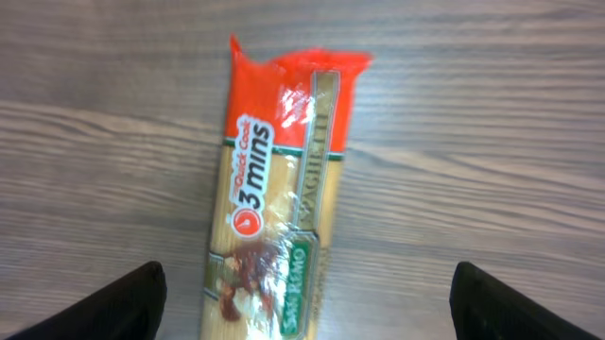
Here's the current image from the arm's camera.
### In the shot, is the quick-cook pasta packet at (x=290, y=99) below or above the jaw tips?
above

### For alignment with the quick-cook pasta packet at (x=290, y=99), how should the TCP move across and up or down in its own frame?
left: 0.7 cm and up: 3.0 cm

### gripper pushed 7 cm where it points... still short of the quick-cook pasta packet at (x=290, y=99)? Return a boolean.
true

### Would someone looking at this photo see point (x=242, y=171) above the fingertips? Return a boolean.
true

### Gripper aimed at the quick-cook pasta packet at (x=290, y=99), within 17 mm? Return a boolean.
false

